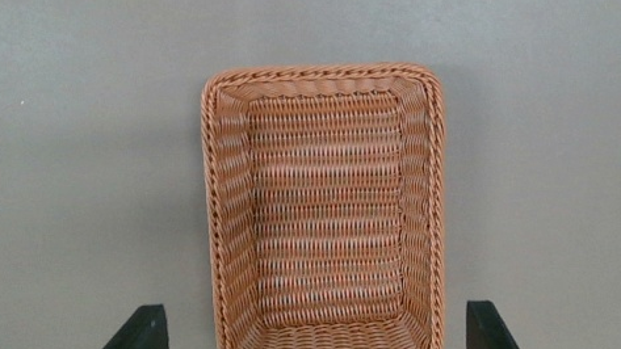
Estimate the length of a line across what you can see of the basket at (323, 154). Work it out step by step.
Actual size ≈ 23.7 cm
Edges: (210, 226), (441, 219)
Size in pixels = √((441 − 210)² + (226 − 219)²) = 231 px
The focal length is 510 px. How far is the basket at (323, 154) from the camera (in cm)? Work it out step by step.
Distance from the camera = focal length × actual size / size in pixels = 510 × 23.7 / 231 = 52.3 cm
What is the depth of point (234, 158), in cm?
54.4
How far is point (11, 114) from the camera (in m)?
0.566
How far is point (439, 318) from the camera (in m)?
0.537
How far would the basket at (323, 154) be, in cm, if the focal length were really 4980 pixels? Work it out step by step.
Distance from the camera = focal length × actual size / size in pixels = 4980 × 23.7 / 231 = 510.9 cm
